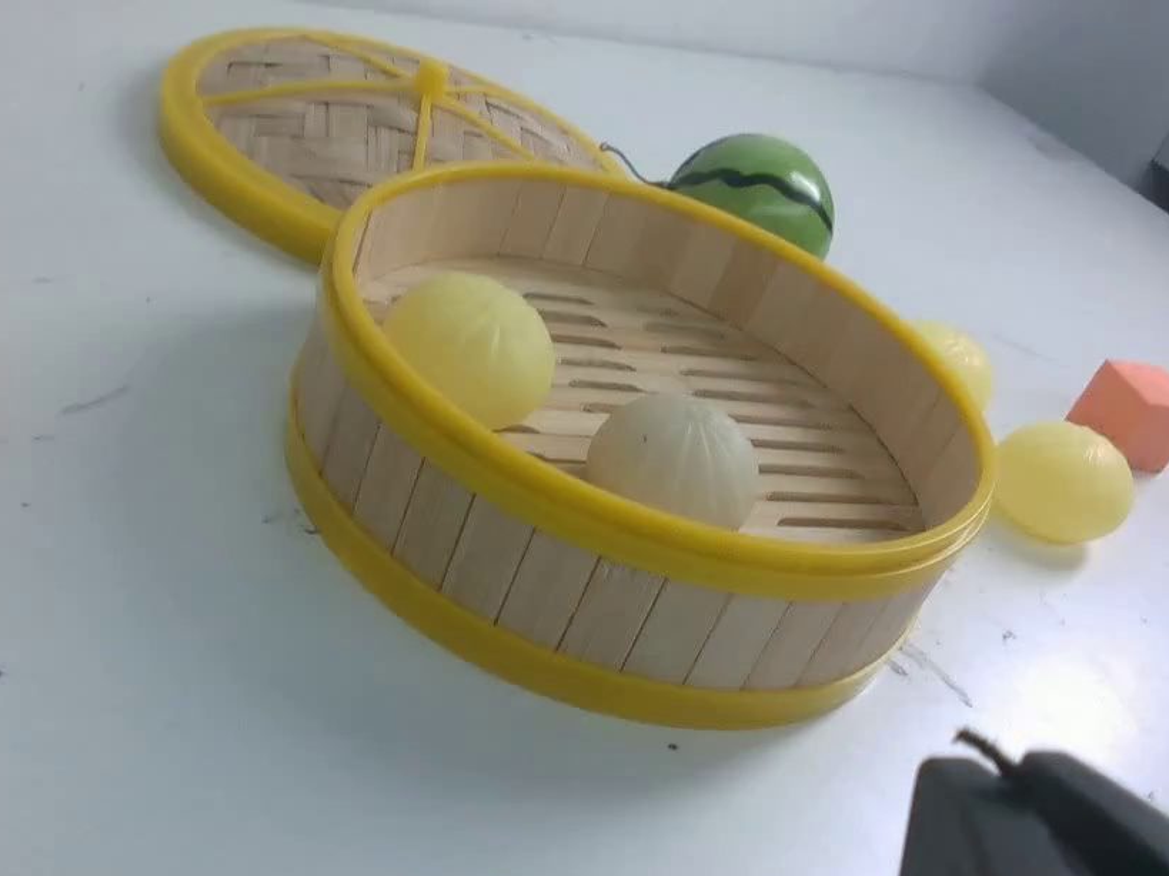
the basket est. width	0.196 m
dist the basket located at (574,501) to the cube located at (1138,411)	0.360 m
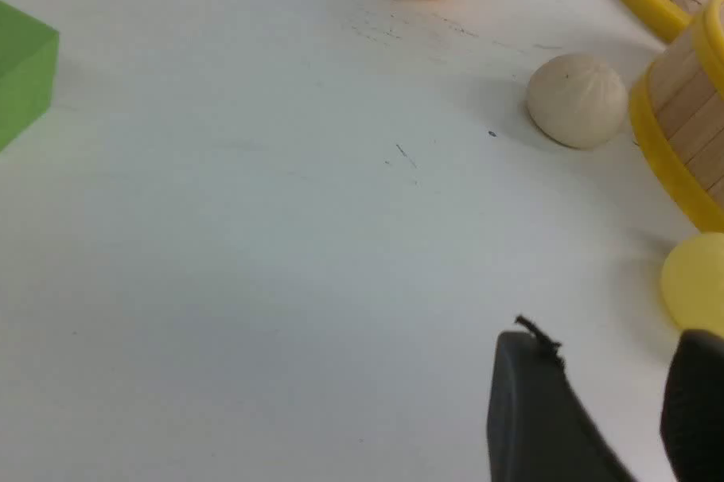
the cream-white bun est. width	0.052 m
